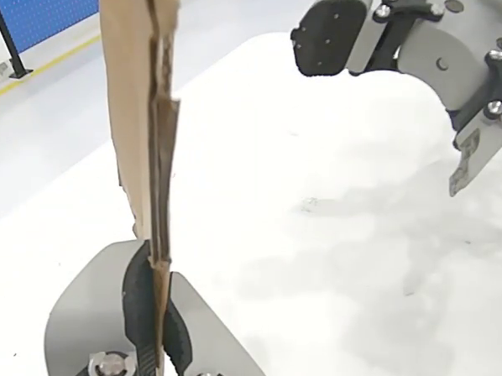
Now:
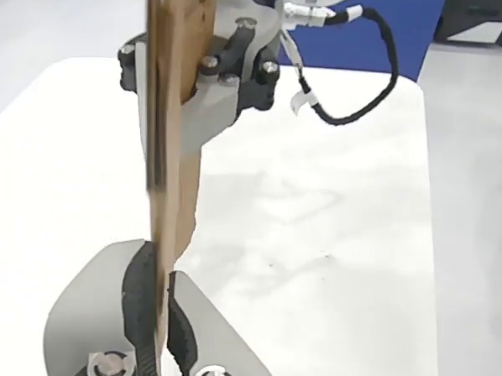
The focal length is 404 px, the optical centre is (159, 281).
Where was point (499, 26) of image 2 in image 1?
out of view
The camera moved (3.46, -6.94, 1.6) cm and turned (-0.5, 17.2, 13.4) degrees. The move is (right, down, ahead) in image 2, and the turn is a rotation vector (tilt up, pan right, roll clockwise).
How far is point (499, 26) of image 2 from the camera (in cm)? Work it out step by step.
In image 1: out of view, so can't triangulate
Depth ≈ 180.9 cm
